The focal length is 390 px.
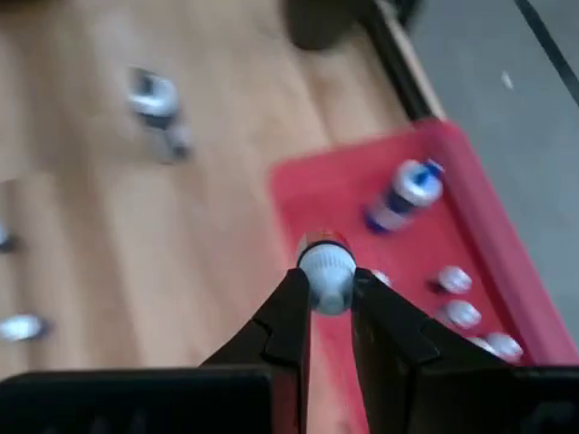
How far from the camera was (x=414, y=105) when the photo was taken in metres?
0.415

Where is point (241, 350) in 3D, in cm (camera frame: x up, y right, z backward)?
(-2.2, -0.8, -6.3)

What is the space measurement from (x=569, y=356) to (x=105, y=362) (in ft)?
1.210

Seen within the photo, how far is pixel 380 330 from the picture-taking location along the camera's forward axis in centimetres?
7.3

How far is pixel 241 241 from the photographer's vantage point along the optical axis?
1.191ft

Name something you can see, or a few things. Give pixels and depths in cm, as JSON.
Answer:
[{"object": "small white-capped bottle", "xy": [326, 275], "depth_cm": 10.6}]

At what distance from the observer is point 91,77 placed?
399 millimetres

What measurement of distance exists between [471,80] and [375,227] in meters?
1.417

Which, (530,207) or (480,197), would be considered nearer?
(480,197)

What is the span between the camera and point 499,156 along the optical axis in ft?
4.656

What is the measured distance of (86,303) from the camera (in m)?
0.332

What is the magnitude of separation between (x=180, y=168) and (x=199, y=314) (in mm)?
140

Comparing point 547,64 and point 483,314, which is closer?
point 483,314

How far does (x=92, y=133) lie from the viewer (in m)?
0.381

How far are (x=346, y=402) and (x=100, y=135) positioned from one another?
0.334m

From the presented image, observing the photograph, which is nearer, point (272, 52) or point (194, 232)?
point (194, 232)

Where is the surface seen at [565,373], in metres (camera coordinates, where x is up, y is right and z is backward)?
(-0.014, 0.025, -0.035)

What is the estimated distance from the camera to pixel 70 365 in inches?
12.43
